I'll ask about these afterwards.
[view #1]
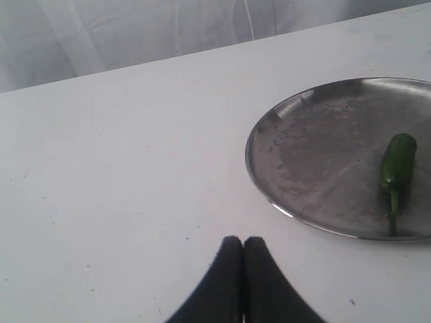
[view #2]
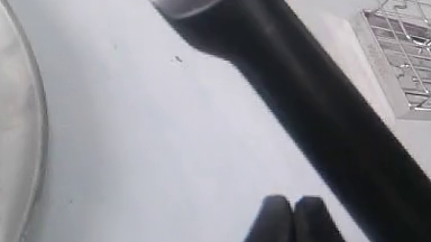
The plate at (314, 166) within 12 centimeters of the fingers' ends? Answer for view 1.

no

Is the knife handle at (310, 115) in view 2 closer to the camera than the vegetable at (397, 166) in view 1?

yes

